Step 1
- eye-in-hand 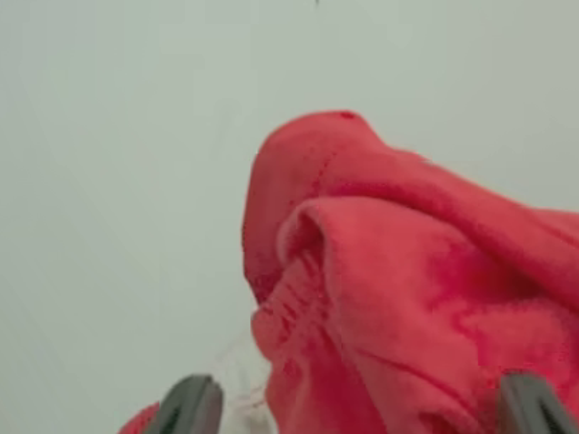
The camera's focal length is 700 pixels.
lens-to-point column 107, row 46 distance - 24 inches
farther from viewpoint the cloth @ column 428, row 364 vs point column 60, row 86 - point column 60, row 86
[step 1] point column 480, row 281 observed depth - 5 inches
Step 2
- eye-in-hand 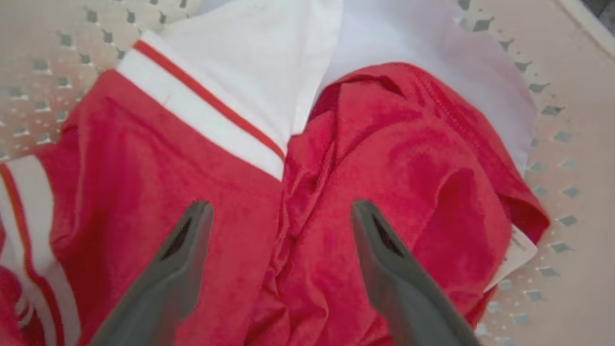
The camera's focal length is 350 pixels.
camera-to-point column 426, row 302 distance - 3 inches
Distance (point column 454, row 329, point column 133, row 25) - 7 inches
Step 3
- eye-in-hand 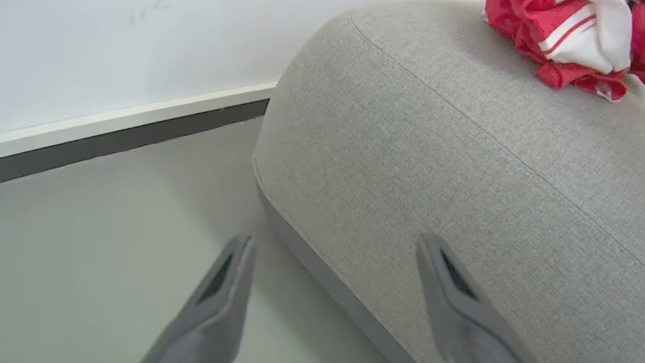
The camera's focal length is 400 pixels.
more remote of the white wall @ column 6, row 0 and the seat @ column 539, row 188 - the white wall
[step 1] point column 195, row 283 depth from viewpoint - 28 inches
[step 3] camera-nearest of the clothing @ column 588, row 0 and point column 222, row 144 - the clothing @ column 588, row 0
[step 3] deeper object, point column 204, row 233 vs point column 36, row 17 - point column 204, row 233
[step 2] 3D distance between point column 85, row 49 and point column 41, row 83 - 1 inch
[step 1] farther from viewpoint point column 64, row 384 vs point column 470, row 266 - point column 64, row 384
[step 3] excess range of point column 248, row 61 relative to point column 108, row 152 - 4 inches
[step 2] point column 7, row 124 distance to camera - 5 inches
